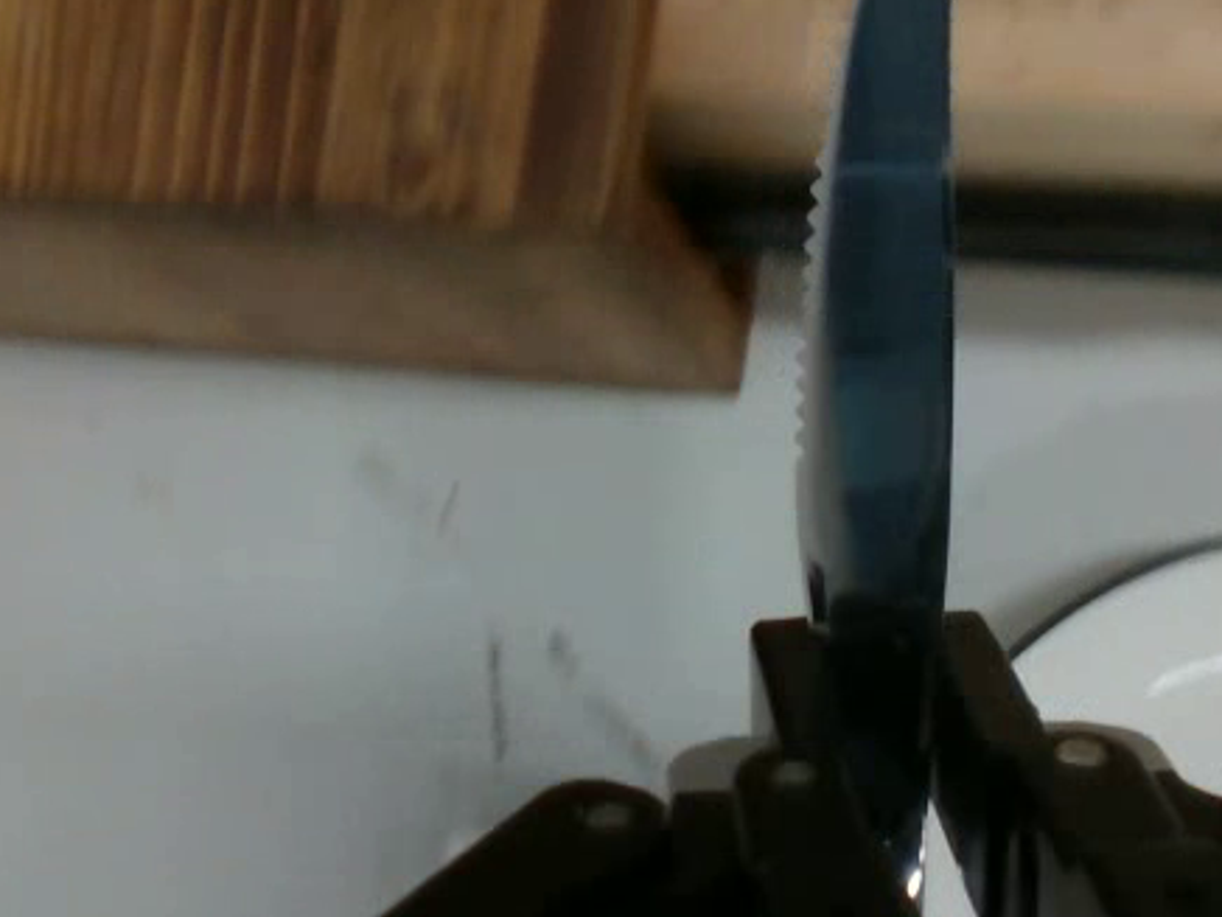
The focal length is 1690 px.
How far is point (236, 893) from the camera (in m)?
0.409
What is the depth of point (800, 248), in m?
0.330
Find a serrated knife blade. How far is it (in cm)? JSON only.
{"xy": [884, 323], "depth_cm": 16.4}
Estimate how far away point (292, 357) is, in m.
0.415
